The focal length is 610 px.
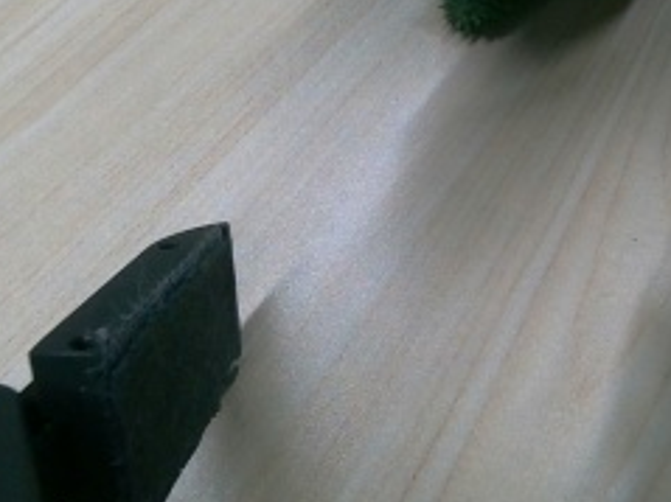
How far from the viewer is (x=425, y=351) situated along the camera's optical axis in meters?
0.103

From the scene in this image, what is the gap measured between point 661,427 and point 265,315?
0.225 feet

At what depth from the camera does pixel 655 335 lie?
9.9 cm

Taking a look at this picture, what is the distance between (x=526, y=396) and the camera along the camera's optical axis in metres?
0.098

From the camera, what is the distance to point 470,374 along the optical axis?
0.101 m

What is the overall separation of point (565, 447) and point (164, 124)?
99 millimetres

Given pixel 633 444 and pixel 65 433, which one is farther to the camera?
pixel 633 444

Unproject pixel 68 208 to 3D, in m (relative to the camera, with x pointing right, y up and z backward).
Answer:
(-0.050, 0.008, -0.125)

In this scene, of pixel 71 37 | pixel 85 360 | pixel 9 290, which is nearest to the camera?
pixel 85 360

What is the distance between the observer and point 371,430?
9.9 cm

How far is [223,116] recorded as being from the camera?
0.130 m

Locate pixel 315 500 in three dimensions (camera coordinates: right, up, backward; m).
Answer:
(-0.003, -0.038, -0.096)

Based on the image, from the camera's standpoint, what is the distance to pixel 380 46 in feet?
0.438

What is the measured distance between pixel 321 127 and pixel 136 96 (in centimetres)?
4.1

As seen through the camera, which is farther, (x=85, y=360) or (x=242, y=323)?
(x=242, y=323)

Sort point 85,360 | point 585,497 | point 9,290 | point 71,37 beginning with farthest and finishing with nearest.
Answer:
1. point 71,37
2. point 9,290
3. point 585,497
4. point 85,360

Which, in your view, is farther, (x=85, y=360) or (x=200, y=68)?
(x=200, y=68)

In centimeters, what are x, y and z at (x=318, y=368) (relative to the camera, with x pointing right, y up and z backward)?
(-0.2, -2.0, -10.5)

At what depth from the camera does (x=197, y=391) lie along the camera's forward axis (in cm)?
7.8

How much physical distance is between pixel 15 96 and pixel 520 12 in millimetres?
112

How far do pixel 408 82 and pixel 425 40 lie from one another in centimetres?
1.3

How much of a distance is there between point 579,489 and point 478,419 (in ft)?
0.061

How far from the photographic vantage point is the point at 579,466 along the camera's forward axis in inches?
3.62
